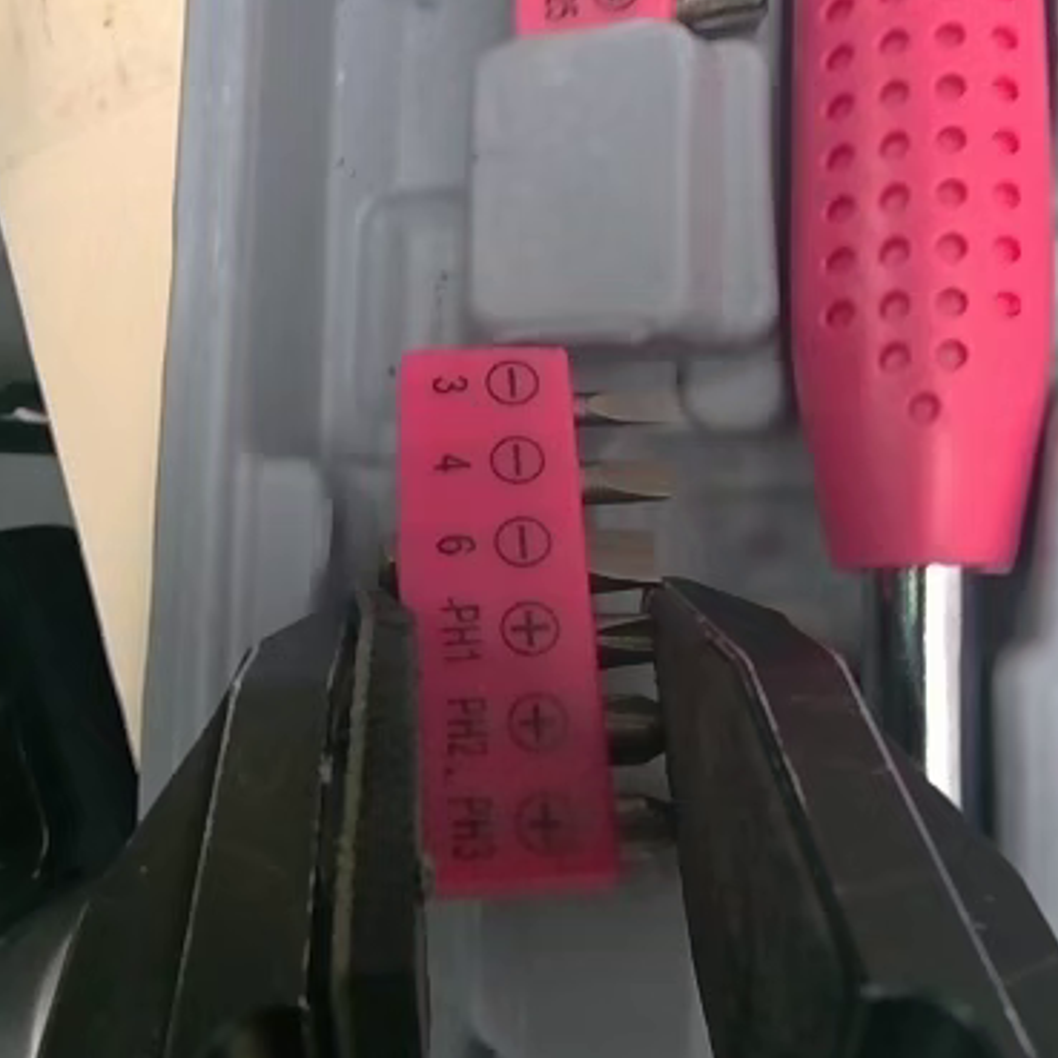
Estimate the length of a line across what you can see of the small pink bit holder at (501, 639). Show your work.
Actual size ≈ 4.8 cm
Edges: (473, 349), (526, 891)
Apparent size = √((526 − 473)² + (891 − 349)²) = 545 px
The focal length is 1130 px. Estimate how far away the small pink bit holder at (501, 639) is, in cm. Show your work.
Depth = focal length × actual size / apparent size = 1130 × 4.8 / 545 = 10.0 cm
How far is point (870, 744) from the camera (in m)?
0.07
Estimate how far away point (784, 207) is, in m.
0.11
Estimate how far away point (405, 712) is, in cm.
7.3
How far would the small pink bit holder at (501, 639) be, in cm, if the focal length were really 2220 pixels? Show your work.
Depth = focal length × actual size / apparent size = 2220 × 4.8 / 545 = 19.6 cm
